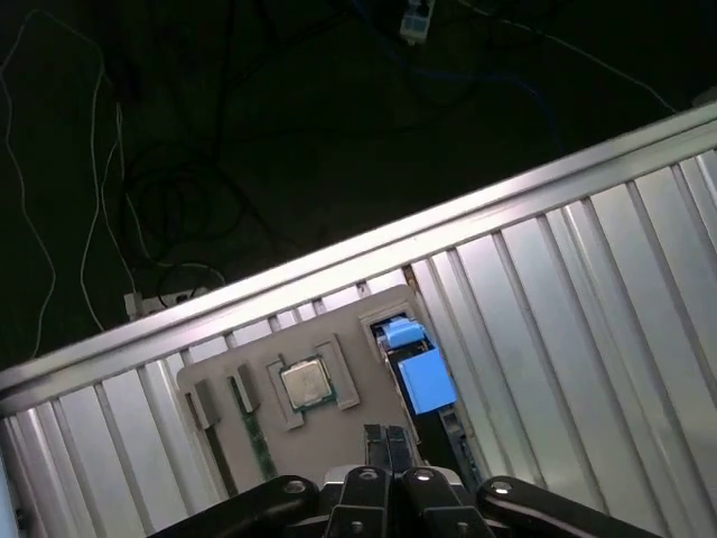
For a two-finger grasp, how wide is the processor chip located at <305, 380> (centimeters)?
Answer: approximately 3.3 centimetres
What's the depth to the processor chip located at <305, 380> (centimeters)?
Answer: approximately 34.8 centimetres
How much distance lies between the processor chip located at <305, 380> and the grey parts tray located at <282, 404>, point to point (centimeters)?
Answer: approximately 2.7 centimetres
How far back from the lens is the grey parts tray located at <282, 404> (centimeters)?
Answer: approximately 35.1 centimetres
